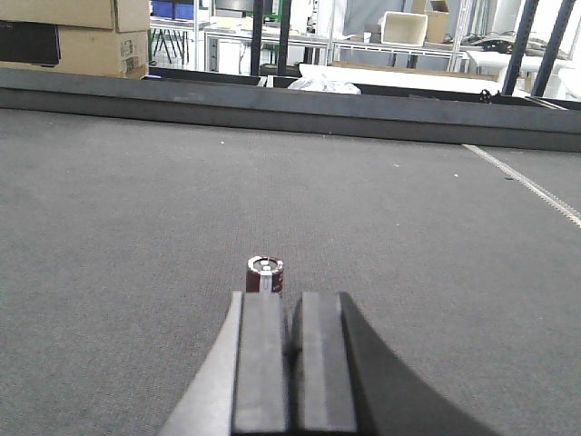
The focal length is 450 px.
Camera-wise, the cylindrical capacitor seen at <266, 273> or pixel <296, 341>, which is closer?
Pixel <296, 341>, it seems.
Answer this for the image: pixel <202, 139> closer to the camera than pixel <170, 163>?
no
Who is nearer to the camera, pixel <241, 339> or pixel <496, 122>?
Pixel <241, 339> is closest.
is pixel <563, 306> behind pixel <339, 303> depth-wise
yes
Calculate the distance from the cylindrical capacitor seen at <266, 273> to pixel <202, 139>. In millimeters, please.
I get 503 millimeters.
